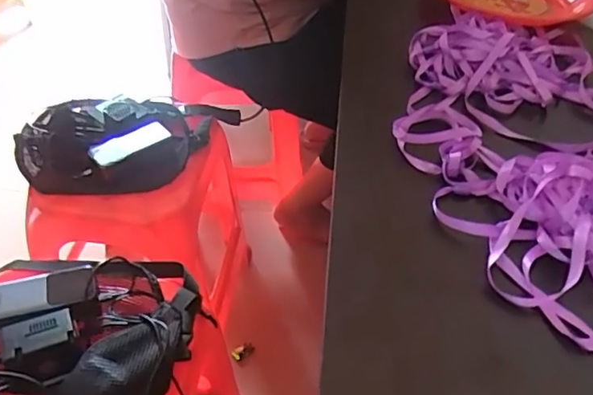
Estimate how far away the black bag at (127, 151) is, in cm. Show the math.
Edges: (16, 134), (239, 124)
Real span ≈ 38.1 cm
Span in pixels = √((239 − 16)² + (134 − 124)²) = 223 px
Focal length ≈ 550 px
Distance from the camera = focal length × real span ÷ span in pixels = 550 × 38.1 ÷ 223 = 94.0 cm
